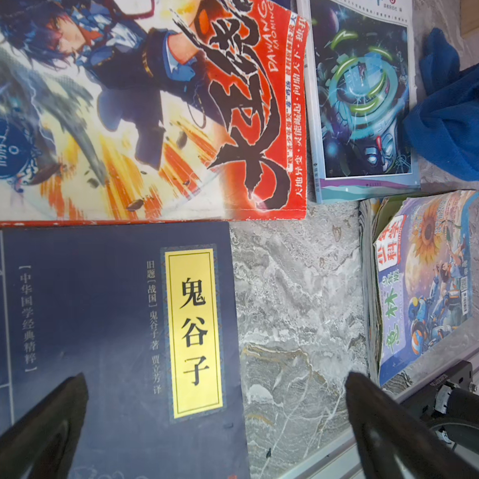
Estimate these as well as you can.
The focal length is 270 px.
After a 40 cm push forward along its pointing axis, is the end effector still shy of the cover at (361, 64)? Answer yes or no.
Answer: No
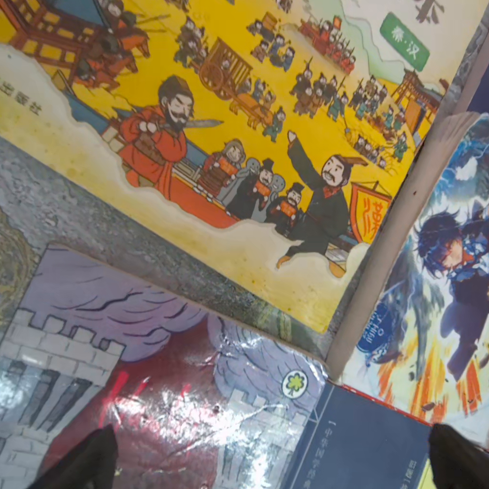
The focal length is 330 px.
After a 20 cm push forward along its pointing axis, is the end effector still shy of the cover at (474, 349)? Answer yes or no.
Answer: No
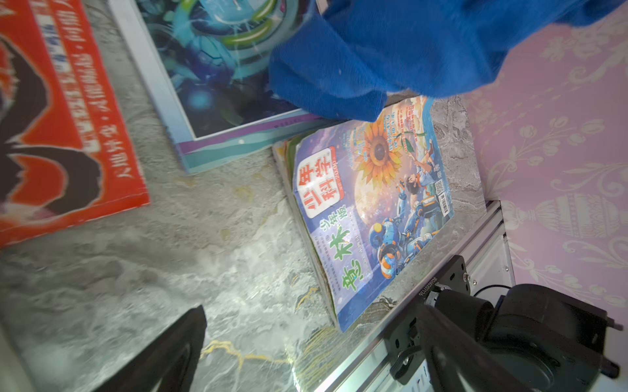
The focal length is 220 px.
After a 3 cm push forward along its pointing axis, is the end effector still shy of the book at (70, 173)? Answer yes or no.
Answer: Yes
